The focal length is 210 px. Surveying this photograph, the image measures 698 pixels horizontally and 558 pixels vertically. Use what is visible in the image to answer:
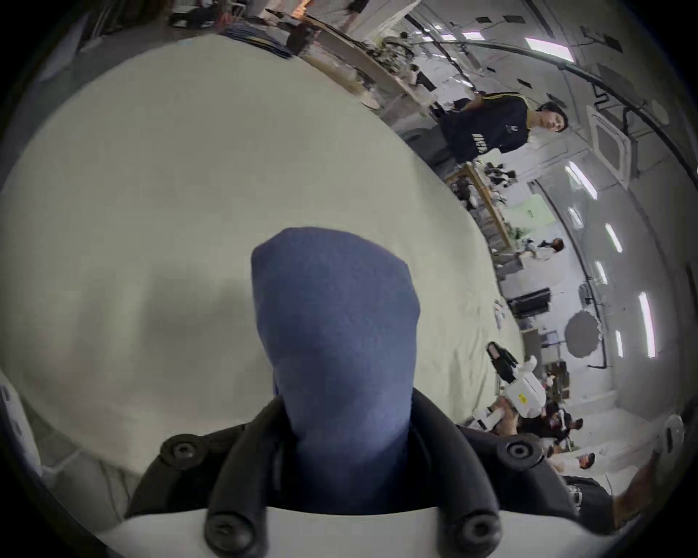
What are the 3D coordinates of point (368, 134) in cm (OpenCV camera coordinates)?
(6.3, -46.6, 56.0)

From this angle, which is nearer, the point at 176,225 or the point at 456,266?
the point at 176,225

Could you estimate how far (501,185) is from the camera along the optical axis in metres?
3.426

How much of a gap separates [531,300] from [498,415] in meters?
5.792

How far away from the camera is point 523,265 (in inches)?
134.12

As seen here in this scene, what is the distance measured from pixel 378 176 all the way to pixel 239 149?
0.356 metres

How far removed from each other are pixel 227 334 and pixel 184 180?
182 millimetres

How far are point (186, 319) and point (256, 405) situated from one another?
0.109 m

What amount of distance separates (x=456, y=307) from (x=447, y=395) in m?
0.270

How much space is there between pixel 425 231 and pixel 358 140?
0.328 metres

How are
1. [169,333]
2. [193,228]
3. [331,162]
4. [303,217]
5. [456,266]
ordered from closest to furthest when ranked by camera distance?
[169,333], [193,228], [303,217], [331,162], [456,266]

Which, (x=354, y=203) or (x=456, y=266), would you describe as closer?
(x=354, y=203)

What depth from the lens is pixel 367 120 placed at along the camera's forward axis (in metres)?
0.614

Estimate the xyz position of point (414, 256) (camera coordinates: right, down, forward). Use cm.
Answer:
(15.9, -5.6, 48.2)

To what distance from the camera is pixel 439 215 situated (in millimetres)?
740

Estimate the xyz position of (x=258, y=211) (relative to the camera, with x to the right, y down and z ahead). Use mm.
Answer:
(-112, -84, 230)

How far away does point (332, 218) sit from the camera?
31.8cm

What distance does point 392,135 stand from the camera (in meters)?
0.743

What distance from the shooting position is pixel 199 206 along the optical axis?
7.05 inches

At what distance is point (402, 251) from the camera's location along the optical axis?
0.447 m

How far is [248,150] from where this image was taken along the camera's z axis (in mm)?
238

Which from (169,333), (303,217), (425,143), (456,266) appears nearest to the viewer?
(169,333)
